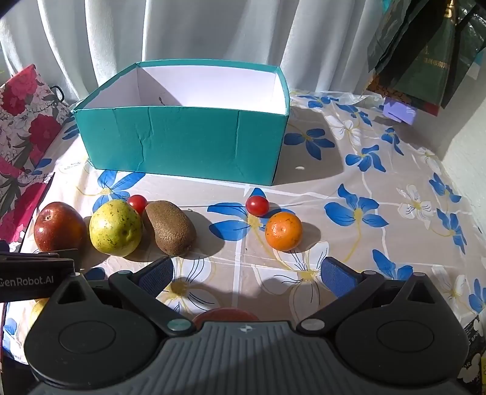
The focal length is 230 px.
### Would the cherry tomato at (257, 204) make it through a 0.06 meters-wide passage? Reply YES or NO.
YES

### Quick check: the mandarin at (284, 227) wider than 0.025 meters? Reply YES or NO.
YES

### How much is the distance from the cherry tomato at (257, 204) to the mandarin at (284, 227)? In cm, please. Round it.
I'd say 5 centimeters.

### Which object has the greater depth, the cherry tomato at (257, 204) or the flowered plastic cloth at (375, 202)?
That's the flowered plastic cloth.

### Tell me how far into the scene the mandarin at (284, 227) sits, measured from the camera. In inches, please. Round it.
Roughly 9 inches.

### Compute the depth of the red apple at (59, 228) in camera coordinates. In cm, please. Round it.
18 centimeters.

